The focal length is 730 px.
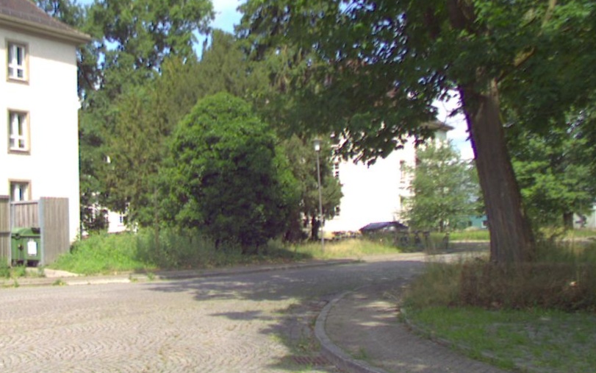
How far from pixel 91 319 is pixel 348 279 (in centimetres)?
1179

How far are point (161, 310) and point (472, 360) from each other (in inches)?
272

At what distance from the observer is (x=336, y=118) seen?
15068 millimetres

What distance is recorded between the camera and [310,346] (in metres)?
10.2

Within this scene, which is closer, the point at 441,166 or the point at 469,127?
the point at 469,127

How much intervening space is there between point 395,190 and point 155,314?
2512 inches

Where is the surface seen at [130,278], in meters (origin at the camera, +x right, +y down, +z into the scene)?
(-5.23, 2.79, 22.56)

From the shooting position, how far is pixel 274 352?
965cm

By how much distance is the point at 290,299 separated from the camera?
16364mm

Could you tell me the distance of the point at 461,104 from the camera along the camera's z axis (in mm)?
15516

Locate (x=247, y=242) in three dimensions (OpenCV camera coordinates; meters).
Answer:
(-2.28, 2.43, 33.05)

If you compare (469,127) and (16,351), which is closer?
(16,351)

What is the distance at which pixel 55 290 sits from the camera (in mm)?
19338

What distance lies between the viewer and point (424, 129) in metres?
17.0

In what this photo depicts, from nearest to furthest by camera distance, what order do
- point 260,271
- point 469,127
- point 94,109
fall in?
point 469,127
point 260,271
point 94,109

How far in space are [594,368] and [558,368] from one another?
346 millimetres

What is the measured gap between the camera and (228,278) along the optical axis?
23748 millimetres

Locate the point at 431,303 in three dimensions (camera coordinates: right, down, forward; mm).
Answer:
(2197, 1944, 13212)

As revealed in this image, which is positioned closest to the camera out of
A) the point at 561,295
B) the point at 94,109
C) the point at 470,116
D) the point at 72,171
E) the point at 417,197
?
the point at 561,295

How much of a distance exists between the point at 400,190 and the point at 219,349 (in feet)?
211

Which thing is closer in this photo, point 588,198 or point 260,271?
point 260,271

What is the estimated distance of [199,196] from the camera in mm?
30332

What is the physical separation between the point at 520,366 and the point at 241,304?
7.95m
